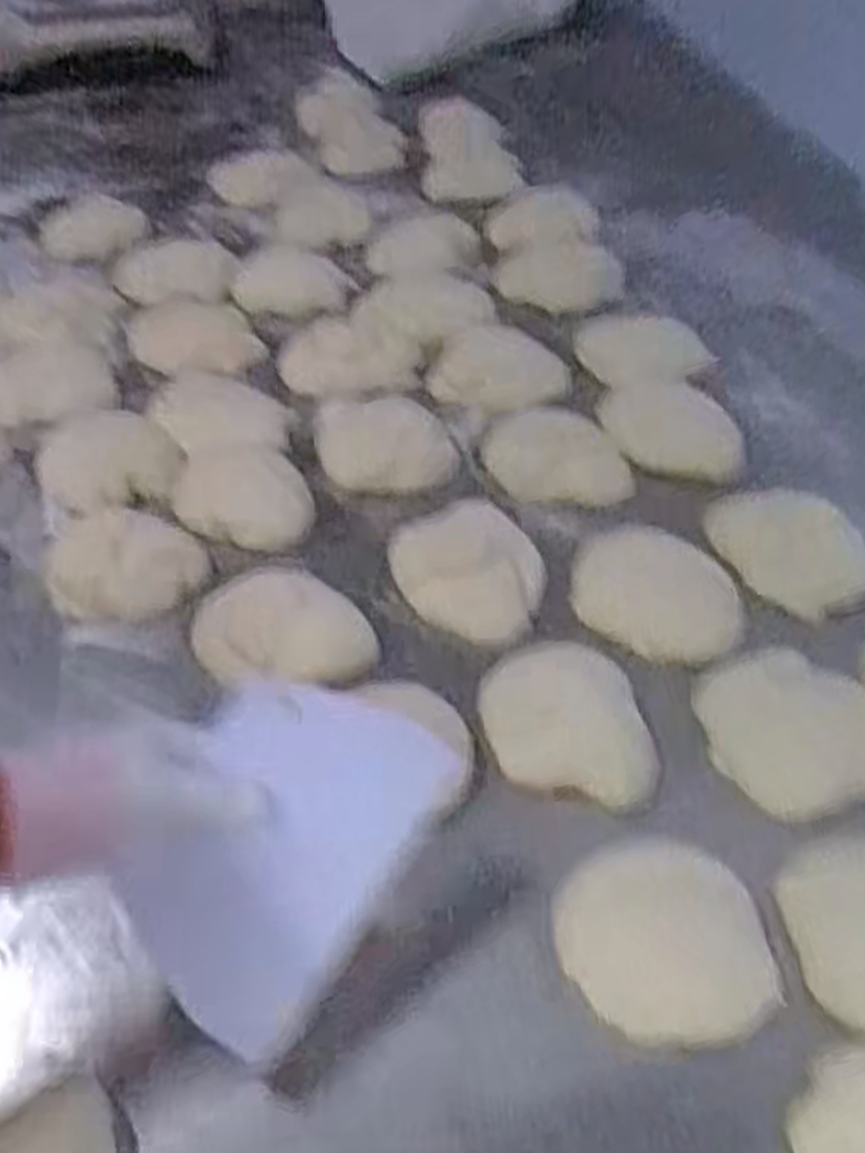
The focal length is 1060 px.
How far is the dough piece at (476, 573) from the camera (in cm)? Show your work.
Opposite edges: (390, 573), (546, 573)
Actual size ~ 11.9 cm
Apparent size = 546 - 390 = 156 px
Depth = focal length * actual size / apparent size = 1060 * 11.9 / 156 = 80.9 cm
